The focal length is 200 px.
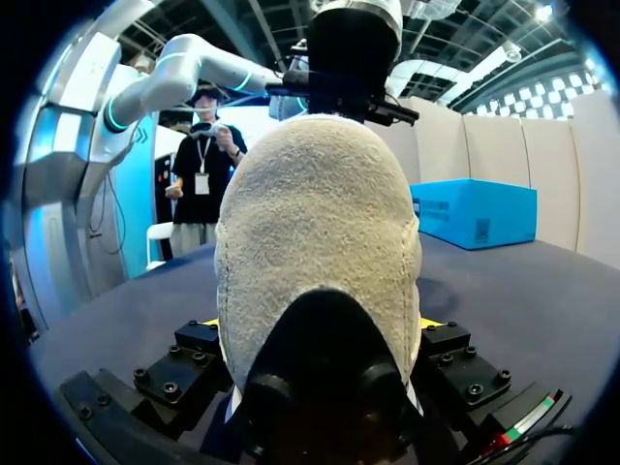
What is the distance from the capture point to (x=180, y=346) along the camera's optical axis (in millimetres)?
69

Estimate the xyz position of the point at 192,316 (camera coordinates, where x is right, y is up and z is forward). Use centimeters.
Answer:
(-13.5, -8.0, 16.7)

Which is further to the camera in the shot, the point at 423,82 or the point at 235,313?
the point at 423,82

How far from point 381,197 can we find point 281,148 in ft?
0.132

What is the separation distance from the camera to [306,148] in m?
0.067

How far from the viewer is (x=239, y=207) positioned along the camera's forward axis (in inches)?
2.77

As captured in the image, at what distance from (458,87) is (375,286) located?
221.56 inches

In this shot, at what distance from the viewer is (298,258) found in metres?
0.064

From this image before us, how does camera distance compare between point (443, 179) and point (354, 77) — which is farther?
point (443, 179)

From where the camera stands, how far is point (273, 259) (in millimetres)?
65

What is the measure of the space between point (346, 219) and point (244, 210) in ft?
0.119

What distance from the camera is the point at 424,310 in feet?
0.545

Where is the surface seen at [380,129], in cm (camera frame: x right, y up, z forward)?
(53.7, 103.3, 168.4)

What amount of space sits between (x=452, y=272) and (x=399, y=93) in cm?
549.9

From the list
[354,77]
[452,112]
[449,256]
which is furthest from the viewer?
[452,112]

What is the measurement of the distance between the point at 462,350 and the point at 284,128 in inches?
4.81

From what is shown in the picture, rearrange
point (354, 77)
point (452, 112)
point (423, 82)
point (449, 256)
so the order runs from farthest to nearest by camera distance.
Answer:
point (423, 82), point (452, 112), point (449, 256), point (354, 77)

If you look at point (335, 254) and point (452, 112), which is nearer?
point (335, 254)

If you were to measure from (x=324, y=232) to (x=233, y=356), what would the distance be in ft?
0.190

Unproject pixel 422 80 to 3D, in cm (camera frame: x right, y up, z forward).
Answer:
(241.6, 383.5, 341.2)

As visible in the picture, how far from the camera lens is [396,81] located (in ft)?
11.598

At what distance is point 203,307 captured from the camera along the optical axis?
0.186 meters

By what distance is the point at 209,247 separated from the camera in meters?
0.494
